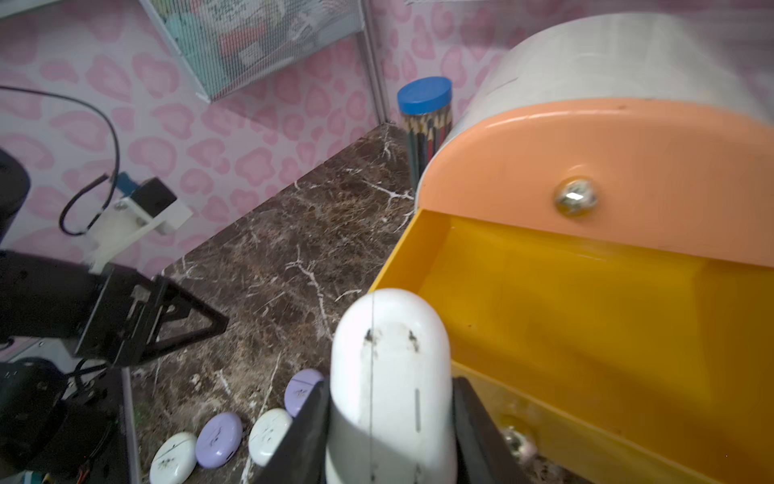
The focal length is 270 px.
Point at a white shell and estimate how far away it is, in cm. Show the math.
Pixel: (173, 464)
Endpoints: (153, 457), (195, 458)
Span in pixels = √((195 - 153)² + (458 - 457)²) = 42 px
Physical span ≈ 4.9 cm
Depth = focal length · physical span / span in pixels = 270 · 4.9 / 42 = 31.5 cm
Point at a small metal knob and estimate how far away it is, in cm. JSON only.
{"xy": [573, 194], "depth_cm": 15.3}
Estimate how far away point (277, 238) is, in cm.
53.9
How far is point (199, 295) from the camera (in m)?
0.482
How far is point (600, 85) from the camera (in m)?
0.147
